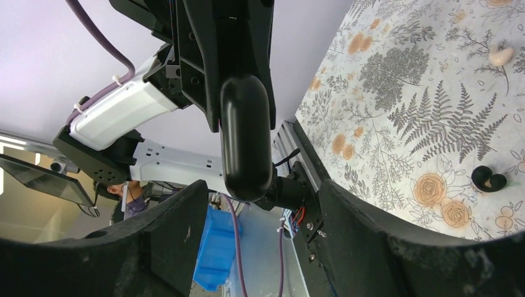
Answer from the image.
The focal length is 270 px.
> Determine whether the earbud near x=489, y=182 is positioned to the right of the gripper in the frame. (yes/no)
yes
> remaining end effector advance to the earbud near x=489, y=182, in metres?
Projected onto the approach axis, the distance from the fingertips to the earbud near x=489, y=182 comes to 0.058 m.
